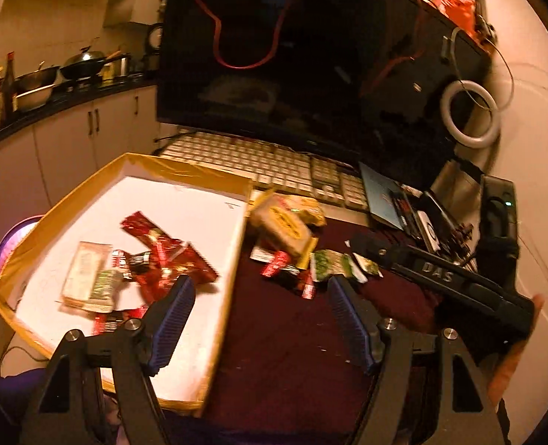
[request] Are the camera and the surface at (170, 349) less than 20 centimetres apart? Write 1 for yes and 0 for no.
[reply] 1
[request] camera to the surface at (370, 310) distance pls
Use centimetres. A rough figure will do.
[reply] It's about 8 centimetres away.
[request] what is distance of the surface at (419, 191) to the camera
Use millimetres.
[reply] Somewhere near 529 millimetres.
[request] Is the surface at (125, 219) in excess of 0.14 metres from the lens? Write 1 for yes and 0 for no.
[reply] 1
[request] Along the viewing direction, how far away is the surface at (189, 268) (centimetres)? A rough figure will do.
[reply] Its depth is about 20 centimetres.
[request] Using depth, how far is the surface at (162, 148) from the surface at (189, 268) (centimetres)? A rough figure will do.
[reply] ~32 centimetres
